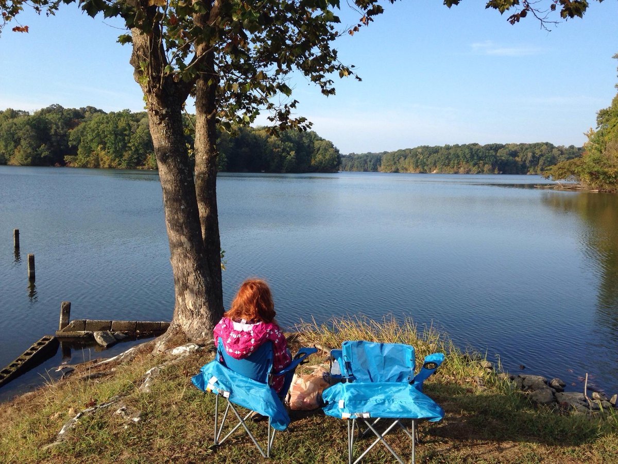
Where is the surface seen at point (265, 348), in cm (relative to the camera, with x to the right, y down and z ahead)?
(-29, 79, 332)

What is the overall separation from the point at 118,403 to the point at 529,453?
3.15m

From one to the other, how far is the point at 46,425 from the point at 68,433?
631mm

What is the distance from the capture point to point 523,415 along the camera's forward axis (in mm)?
3977

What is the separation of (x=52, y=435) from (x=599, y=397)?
6.66 metres

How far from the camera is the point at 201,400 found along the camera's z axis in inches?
157

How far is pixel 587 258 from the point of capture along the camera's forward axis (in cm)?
1716

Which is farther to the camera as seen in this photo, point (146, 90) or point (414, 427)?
point (146, 90)

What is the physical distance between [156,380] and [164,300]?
7129 mm

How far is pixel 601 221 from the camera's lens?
88.5 ft

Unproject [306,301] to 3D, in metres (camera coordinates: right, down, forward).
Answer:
(-0.05, 1.60, 11.26)

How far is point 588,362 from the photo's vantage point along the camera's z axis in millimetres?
8492

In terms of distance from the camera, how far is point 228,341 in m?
3.35

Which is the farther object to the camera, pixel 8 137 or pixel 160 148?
pixel 8 137

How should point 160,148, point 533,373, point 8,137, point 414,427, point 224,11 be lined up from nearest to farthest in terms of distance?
1. point 414,427
2. point 224,11
3. point 160,148
4. point 533,373
5. point 8,137

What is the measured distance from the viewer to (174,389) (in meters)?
4.26

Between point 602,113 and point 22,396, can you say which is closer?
point 22,396

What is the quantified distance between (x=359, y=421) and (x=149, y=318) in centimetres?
762

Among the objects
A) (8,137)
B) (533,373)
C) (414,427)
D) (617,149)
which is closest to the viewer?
(414,427)

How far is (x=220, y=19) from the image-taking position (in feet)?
16.0

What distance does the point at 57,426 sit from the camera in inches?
152

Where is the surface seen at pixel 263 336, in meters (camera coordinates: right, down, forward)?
(-0.31, 0.70, 3.30)

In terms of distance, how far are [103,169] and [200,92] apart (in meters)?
76.9
